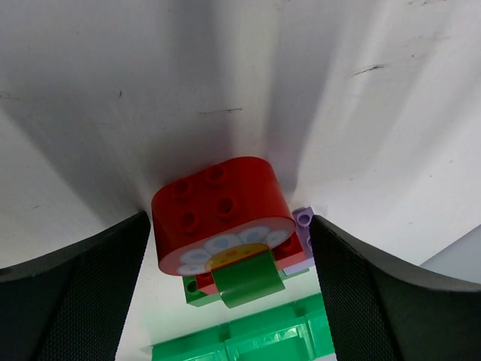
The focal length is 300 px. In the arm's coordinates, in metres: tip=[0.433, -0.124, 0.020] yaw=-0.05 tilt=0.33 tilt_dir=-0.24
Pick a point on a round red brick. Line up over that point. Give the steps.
Round red brick: pixel (222, 210)
Spot straight below the gripper: (227, 217)
Offset right in the image ≈ -0.005 m
Offset up in the image ≈ 0.028 m
Image right, in the arm's axes = (cos(yaw), sin(yaw)) = (cos(-0.05), sin(-0.05)) = (0.999, -0.050)
Image up, in the arm's axes = (-sin(yaw), cos(yaw)) = (0.050, 0.999)
Move = offset right × image right + offset up × image up = -0.005 × (0.999, -0.050) + 0.028 × (0.050, 0.999) = (-0.004, 0.028) m
Goal = tip + move = (0.433, -0.124) + (-0.004, 0.028) = (0.429, -0.096) m
Distance to move = √((-0.004)² + 0.028²) = 0.028 m
Lined up before moving (within 0.02 m)? 0.028 ≥ 0.02, so no
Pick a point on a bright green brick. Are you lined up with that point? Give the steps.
Bright green brick: pixel (248, 338)
Spot straight below the gripper: (227, 217)
Offset right in the image ≈ 0.016 m
Offset up in the image ≈ -0.335 m
Image right, in the arm's axes = (cos(yaw), sin(yaw)) = (cos(-0.05), sin(-0.05)) = (0.999, -0.050)
Image up, in the arm's axes = (-sin(yaw), cos(yaw)) = (0.050, 0.999)
Move = offset right × image right + offset up × image up = 0.016 × (0.999, -0.050) + (-0.335) × (0.050, 0.999) = (-0.001, -0.335) m
Goal = tip + move = (0.433, -0.124) + (-0.001, -0.335) = (0.432, -0.459) m
Distance to move = √((-0.001)² + (-0.335)²) = 0.335 m
Lined up (within 0.02 m)? 0.335 ≥ 0.02, so no
